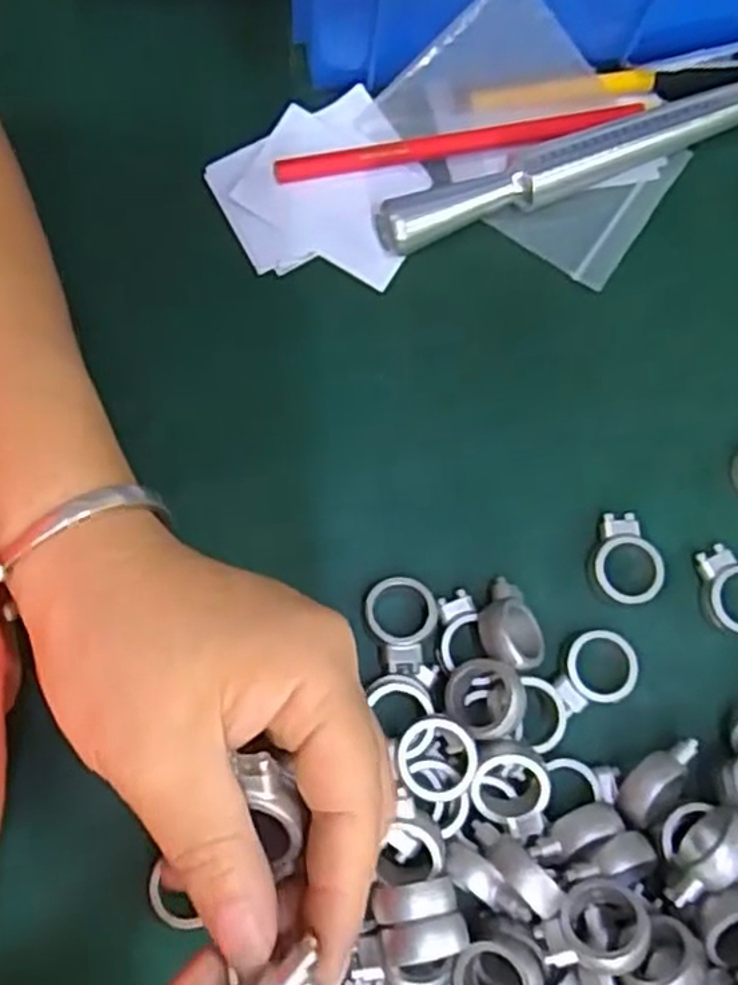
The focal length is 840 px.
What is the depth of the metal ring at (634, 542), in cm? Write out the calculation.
Endpoints: (627, 512), (627, 605)
True size ≈ 3.5 cm
Apparent size = 605 - 512 = 93 px
Depth = focal length * true size / apparent size = 840 * 3.5 / 93 = 31.6 cm
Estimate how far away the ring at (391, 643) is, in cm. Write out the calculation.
Endpoints: (400, 575), (400, 675)
True size ≈ 3.5 cm
Apparent size = 675 - 575 = 100 px
Depth = focal length * true size / apparent size = 840 * 3.5 / 100 = 29.4 cm
